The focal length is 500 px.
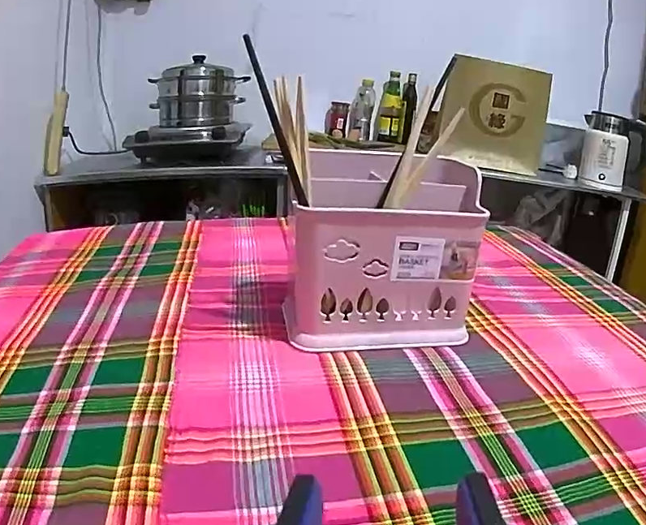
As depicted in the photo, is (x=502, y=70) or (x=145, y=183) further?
(x=145, y=183)

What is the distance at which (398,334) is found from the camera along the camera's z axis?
38.3cm

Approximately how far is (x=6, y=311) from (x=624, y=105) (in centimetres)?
206.1

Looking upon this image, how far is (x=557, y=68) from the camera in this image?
1.64 m

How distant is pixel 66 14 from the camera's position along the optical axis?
122.1 cm

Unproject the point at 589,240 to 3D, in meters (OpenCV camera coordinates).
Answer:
(0.937, -0.110, 1.602)

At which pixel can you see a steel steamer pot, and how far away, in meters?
[200, 99], 1.380 meters

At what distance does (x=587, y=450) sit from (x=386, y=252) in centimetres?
19.5

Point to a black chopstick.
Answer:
[271,110]

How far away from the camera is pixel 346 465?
254 mm

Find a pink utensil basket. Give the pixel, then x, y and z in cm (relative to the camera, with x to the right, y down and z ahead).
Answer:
(386, 265), at (4.6, 0.2, 36.3)

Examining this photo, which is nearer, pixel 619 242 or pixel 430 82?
pixel 619 242

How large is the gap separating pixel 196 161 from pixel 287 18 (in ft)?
2.20

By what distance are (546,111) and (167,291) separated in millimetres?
1192

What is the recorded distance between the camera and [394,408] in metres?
0.30

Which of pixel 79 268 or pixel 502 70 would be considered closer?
pixel 79 268

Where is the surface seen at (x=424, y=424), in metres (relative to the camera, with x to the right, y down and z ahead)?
(0.061, 0.098, 0.288)

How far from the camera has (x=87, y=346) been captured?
36.5 centimetres

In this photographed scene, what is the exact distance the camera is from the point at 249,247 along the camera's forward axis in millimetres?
593

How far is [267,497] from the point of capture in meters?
0.23
